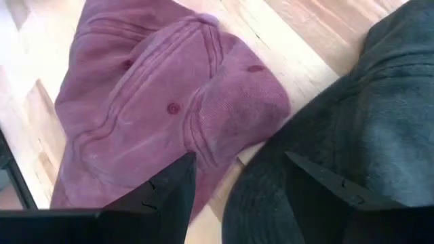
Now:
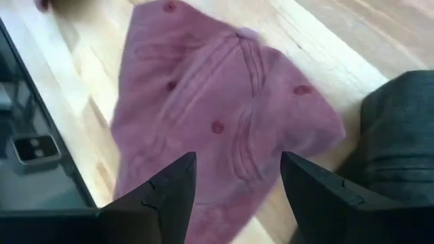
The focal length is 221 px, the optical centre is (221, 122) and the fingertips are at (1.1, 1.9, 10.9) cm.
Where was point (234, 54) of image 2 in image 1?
[195, 37]
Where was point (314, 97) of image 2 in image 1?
[265, 74]
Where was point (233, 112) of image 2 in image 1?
[189, 93]
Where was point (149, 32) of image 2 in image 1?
[107, 7]
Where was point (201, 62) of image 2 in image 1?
[161, 42]
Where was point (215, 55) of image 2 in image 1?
[175, 37]
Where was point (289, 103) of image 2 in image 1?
[242, 79]
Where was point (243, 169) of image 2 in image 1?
[193, 143]
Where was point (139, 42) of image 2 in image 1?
[95, 16]
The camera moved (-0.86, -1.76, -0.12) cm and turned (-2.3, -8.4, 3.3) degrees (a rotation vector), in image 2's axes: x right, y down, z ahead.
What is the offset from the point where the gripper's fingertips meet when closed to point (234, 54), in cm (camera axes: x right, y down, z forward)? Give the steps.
Match in image 1: (195, 37)
Lens distortion: small
Without the rotation = (195, 37) rotated by (2.3, 8.4, -3.3) degrees = (222, 28)
Shift in y = 28 − 54 = -26 px
Pixels from centre = 28 − 122 = -94 px
Depth = (focal length × move down − pixels from centre × move ahead) ÷ shift = (221 × (-1.76) − (-94) × (-0.12)) ÷ (-26) = (-388.96 − 11.28) ÷ (-26) = -400.24 ÷ (-26) = 15.4 cm
Right of the camera = (x − centre x) × depth ÷ focal length = (234 − 221) × 15.4 ÷ 221 = 0.9 cm
Down from the camera = (y − centre y) × depth ÷ focal length = (54 − 122) × 15.4 ÷ 221 = -4.7 cm
From the fingertips = (right, down, depth) − fingertips = (0.9, -4.7, 15.4) − (1.1, 1.9, 10.9) = (-0.2, -6.6, 4.5) cm
Between the fingers? no
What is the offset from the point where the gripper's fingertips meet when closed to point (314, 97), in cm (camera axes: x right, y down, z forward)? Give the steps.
Match in image 1: (265, 74)
Lens distortion: small
Without the rotation = (265, 74) rotated by (2.3, 8.4, -3.3) degrees = (297, 59)
Shift in y = 59 − 97 = -38 px
Pixels from centre = 59 − 122 = -63 px
Depth = (focal length × move down − pixels from centre × move ahead) ÷ shift = (221 × (-1.76) − (-63) × (-0.12)) ÷ (-38) = (-388.96 − 7.56) ÷ (-38) = -396.52 ÷ (-38) = 10.4 cm
Right of the camera = (x − centre x) × depth ÷ focal length = (314 − 221) × 10.4 ÷ 221 = 4.4 cm
Down from the camera = (y − centre y) × depth ÷ focal length = (97 − 122) × 10.4 ÷ 221 = -1.2 cm
From the fingertips = (right, down, depth) − fingertips = (4.4, -1.2, 10.4) − (1.1, 1.9, 10.9) = (3.3, -3.1, -0.5) cm
Between the fingers? no
